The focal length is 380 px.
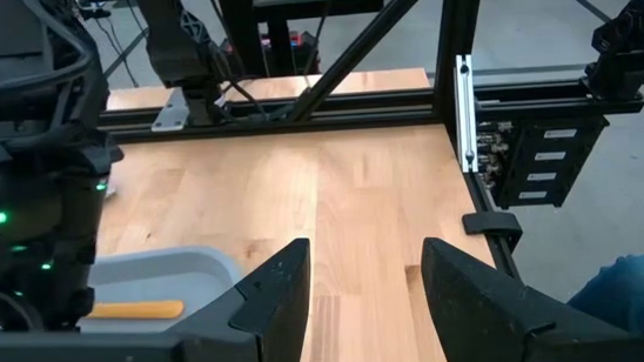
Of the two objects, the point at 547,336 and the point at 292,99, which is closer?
the point at 547,336

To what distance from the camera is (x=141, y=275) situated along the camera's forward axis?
401mm

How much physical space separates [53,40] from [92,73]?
0.03 m

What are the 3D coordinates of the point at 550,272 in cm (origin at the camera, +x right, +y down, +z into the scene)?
(77.8, 31.0, 125.6)

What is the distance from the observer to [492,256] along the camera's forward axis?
1.273 feet

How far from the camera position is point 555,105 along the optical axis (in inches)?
21.21

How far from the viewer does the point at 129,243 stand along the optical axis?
0.45 metres

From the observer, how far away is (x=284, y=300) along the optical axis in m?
0.07

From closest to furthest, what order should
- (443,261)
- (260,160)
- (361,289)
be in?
(443,261) < (361,289) < (260,160)

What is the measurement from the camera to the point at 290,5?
874 millimetres

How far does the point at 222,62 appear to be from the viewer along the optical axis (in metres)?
0.54

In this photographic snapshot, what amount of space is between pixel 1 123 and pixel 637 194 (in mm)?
1905

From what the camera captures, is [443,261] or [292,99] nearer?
[443,261]

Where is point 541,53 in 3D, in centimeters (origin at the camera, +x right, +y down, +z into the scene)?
(140.2, -81.5, 241.2)

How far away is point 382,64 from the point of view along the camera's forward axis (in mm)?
2403

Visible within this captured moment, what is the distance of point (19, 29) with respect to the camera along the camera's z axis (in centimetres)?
23.6

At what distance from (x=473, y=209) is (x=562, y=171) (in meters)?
0.27

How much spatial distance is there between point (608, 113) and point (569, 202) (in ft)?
3.62

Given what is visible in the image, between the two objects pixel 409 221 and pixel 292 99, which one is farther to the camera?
pixel 292 99

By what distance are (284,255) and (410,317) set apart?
0.29 m

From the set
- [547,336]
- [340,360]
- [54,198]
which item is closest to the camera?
[547,336]

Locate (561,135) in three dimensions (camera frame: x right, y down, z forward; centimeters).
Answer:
(35.7, -6.8, 55.9)

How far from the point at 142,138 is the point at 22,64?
1.234 feet
